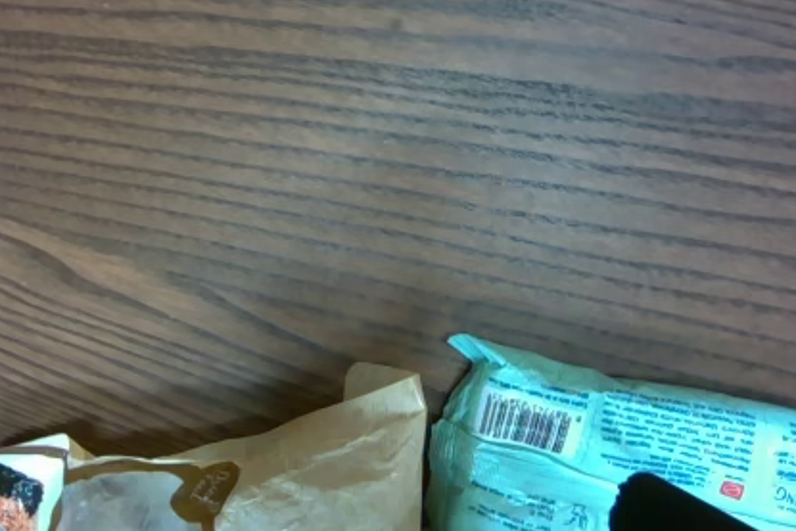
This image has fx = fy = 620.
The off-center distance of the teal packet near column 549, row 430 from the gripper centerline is 3 in right.
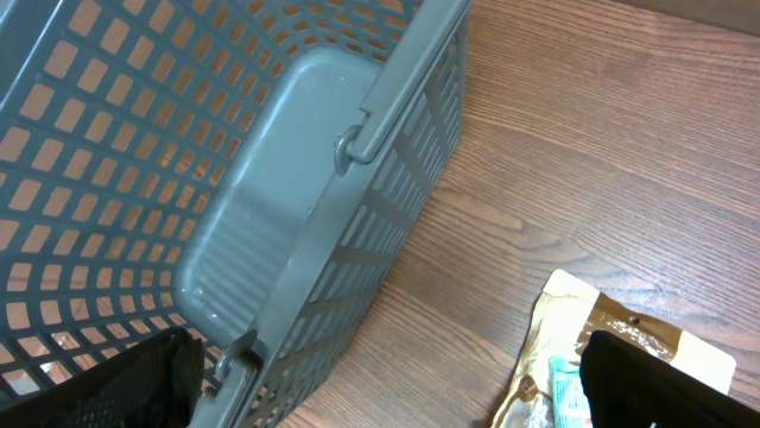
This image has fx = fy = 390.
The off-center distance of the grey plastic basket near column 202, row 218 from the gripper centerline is 8 in left.
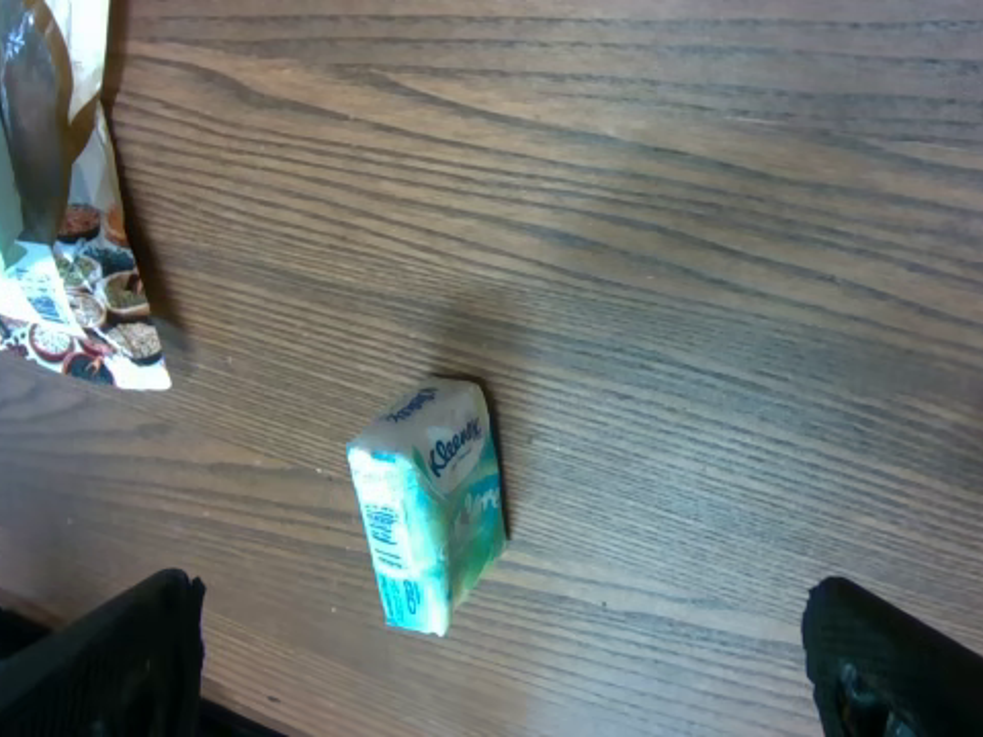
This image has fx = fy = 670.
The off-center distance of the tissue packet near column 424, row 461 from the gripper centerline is 1 in left.
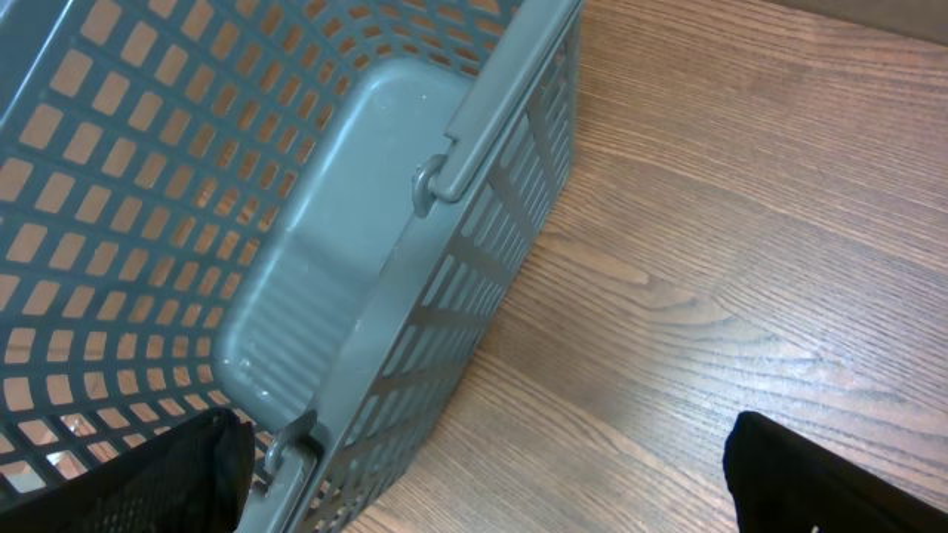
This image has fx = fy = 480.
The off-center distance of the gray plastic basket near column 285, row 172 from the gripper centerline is 7 in left.
